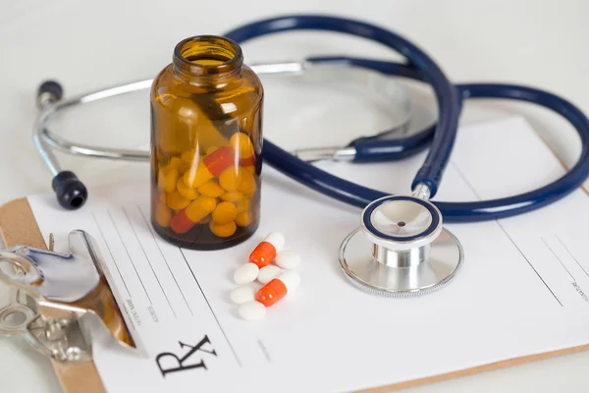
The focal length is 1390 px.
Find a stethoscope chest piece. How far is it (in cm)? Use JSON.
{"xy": [401, 249], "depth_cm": 52.1}
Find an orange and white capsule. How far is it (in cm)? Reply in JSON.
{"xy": [278, 288], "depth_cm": 52.2}
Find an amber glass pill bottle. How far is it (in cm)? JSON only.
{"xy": [205, 145], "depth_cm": 51.9}
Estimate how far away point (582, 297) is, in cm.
53.0
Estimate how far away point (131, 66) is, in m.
0.677
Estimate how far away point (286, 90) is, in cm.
65.9
